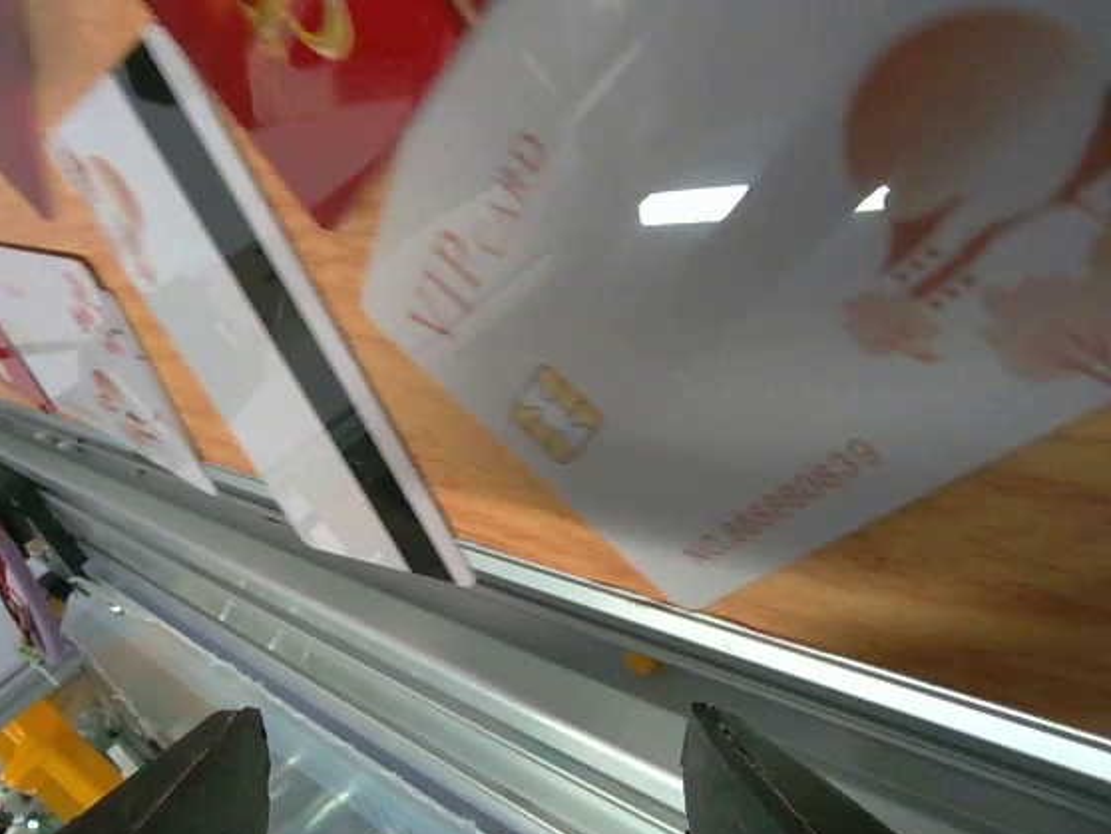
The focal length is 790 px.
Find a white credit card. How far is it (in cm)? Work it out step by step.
Position in the image: (194, 233)
Opposite edges: (101, 81), (420, 572)
Size in the image = √((420 − 101)² + (572 − 81)²) = 586 px
Real size ≈ 8.6 cm
Distance from the camera = focal length × real size ÷ size in the image = 790 × 8.6 ÷ 586 = 11.6 cm
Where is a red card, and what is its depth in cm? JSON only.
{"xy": [327, 78], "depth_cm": 7.6}
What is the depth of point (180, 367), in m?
0.149
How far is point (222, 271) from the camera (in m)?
0.114
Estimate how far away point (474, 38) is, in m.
0.062
